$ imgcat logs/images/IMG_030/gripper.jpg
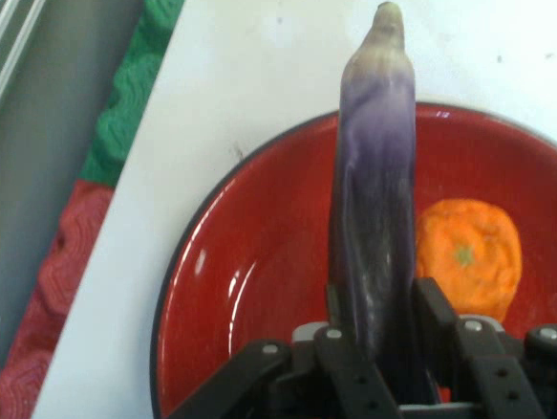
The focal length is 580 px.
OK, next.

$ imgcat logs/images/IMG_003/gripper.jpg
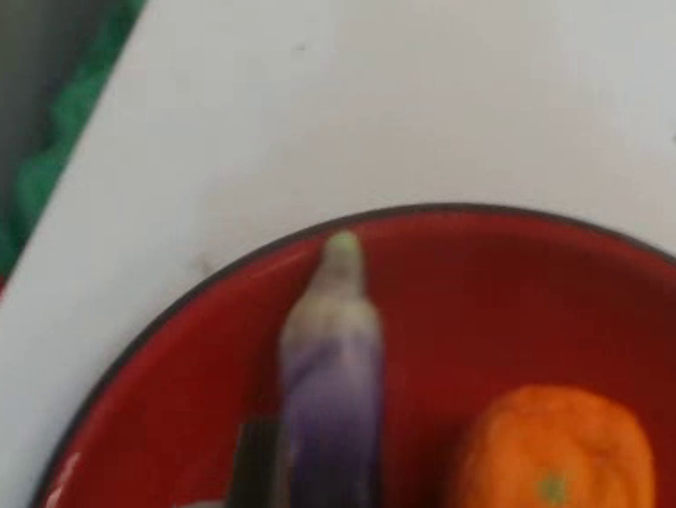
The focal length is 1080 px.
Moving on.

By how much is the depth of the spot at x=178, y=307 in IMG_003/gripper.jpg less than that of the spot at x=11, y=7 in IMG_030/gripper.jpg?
0.109 meters

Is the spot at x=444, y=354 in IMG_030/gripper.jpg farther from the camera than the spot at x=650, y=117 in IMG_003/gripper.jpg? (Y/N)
N

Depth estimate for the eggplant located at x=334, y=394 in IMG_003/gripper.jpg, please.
0.297 meters

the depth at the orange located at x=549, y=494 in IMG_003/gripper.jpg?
0.273 meters

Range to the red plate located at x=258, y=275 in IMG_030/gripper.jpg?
0.301 meters

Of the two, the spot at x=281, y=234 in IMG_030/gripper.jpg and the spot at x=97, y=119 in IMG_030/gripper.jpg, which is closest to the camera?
the spot at x=281, y=234 in IMG_030/gripper.jpg

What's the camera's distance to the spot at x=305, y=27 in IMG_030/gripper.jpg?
0.353 meters

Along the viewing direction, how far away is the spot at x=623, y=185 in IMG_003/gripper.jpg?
0.362 meters

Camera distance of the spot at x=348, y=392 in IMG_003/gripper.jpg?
0.297 meters

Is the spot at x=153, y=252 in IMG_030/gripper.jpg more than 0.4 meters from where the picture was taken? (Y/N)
N

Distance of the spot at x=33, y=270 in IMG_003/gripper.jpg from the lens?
0.356 meters

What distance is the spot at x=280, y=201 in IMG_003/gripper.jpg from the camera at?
0.362 meters

